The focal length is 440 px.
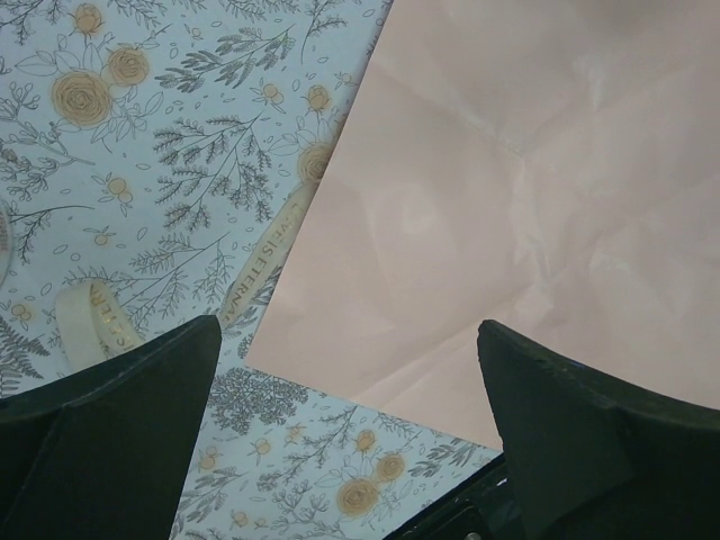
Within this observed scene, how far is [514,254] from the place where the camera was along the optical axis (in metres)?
0.421

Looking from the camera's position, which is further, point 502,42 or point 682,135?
point 682,135

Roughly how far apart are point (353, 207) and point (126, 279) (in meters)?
0.191

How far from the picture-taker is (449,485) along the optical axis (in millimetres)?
437

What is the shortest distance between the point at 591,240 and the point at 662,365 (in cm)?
17.5

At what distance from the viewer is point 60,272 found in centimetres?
32.9

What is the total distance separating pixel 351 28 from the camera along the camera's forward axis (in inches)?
14.18

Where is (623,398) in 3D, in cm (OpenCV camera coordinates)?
(5.0, 2.3, 8.1)

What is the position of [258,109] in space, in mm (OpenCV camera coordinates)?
(-74, -131, 350)

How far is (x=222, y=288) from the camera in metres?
0.360

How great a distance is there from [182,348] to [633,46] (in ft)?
1.672

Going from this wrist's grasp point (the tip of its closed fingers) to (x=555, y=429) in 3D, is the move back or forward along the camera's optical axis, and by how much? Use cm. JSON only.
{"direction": "back", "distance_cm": 5.6}

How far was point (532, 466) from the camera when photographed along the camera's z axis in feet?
0.346

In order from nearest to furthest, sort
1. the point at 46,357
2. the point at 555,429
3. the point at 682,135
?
the point at 555,429 → the point at 46,357 → the point at 682,135

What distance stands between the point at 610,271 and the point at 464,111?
0.227 m

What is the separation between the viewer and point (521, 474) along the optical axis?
0.372 feet

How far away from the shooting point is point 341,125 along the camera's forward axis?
0.368 m

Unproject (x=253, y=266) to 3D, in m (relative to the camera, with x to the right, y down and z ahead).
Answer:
(-0.080, -0.007, 0.364)

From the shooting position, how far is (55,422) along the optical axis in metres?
0.068

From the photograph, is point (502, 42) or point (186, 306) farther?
point (502, 42)

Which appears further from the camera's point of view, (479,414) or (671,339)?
(671,339)

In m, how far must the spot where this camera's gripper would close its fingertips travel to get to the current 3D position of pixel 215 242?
0.236

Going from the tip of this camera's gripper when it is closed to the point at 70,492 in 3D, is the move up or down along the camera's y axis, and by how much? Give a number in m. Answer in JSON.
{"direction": "down", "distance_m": 0.018}

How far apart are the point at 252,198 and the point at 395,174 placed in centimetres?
12.3

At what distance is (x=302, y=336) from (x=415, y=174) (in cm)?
17.2

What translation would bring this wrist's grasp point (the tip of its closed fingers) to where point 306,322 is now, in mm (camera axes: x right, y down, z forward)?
(-37, 23, 229)

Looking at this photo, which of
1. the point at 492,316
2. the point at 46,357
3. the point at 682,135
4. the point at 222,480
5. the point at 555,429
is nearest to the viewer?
the point at 555,429
